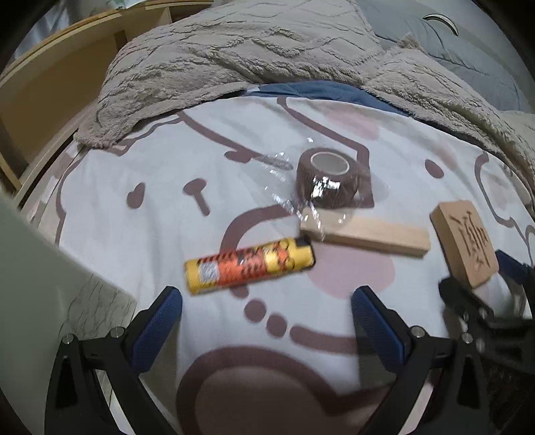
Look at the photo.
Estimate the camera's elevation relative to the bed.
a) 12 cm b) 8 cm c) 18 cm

a) 12 cm

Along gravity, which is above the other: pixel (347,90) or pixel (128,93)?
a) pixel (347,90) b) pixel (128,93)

b) pixel (128,93)

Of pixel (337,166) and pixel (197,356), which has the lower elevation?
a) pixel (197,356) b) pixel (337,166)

a) pixel (197,356)

